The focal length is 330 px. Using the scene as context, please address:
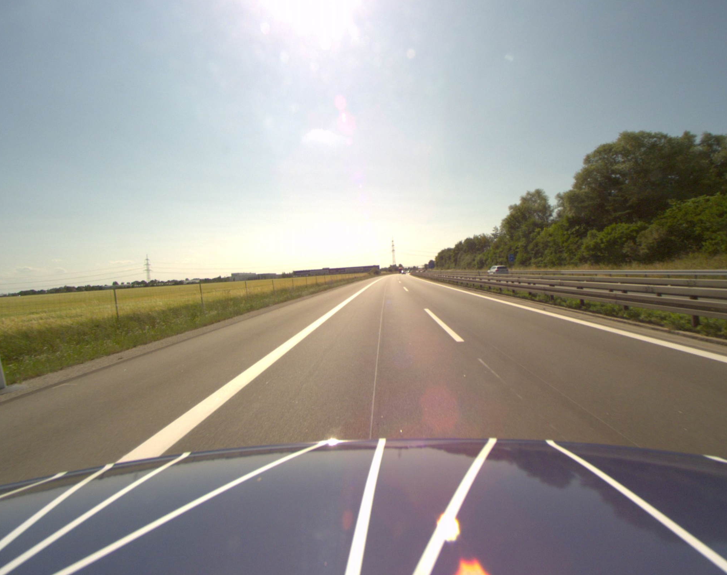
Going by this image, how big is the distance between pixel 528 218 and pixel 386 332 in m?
70.6

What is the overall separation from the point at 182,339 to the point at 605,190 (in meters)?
48.4

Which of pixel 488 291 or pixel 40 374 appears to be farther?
pixel 488 291

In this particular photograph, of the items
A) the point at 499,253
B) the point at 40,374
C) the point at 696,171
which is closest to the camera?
the point at 40,374

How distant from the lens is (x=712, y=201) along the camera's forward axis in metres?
26.6

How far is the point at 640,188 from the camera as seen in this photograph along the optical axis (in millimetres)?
34256

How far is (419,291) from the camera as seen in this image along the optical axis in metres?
23.6

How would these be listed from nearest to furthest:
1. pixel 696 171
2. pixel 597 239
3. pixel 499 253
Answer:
pixel 597 239 → pixel 696 171 → pixel 499 253

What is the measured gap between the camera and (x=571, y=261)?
1697 inches

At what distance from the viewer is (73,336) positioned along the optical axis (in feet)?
32.9

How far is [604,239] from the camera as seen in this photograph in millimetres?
35656

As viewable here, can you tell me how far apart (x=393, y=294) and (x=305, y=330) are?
12641 mm

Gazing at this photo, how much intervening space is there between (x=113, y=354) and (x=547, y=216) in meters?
86.5

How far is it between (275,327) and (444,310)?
6381 millimetres

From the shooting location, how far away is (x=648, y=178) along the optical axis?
38997 millimetres

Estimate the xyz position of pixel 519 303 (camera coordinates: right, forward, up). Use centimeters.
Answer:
(687, 1396, -70)

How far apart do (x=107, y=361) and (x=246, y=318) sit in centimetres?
602

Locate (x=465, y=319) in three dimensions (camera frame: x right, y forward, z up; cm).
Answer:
(331, 1032, -101)

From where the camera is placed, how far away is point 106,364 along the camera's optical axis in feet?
23.4

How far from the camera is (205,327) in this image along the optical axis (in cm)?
1133

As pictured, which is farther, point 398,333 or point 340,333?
point 340,333

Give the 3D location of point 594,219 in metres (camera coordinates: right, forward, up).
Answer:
(30.03, 40.26, 8.73)
